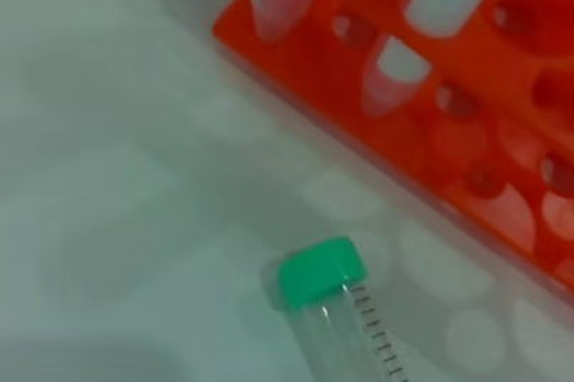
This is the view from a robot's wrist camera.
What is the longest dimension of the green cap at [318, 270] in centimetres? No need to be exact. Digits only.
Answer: 2
